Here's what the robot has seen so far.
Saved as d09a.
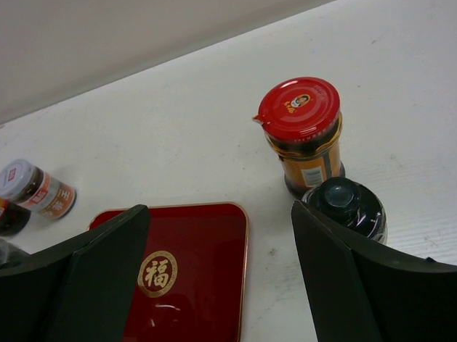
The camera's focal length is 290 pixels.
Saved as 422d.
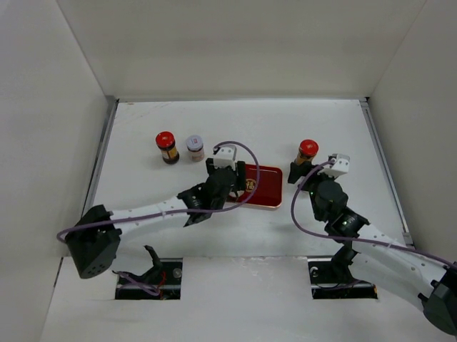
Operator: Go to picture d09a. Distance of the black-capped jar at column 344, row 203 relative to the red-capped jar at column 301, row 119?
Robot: 0.080m
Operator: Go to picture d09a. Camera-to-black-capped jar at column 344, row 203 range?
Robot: 0.170m
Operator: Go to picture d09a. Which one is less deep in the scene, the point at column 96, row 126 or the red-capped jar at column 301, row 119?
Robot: The red-capped jar at column 301, row 119
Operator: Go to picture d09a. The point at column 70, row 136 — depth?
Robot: 0.580m
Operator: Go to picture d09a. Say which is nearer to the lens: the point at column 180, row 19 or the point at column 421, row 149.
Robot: The point at column 421, row 149
